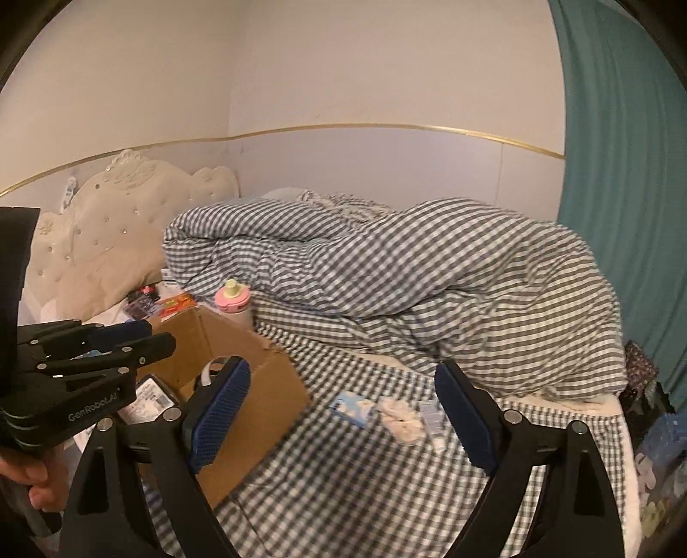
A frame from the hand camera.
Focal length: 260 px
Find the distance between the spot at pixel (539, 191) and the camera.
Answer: 0.935 m
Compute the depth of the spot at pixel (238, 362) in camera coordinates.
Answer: 0.104 m
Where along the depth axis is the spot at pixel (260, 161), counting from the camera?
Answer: 1.555 m
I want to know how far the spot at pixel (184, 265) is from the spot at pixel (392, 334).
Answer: 0.608 m
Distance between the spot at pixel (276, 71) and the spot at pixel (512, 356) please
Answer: 1.879 m
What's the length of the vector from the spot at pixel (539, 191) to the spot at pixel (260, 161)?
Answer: 1.636 m
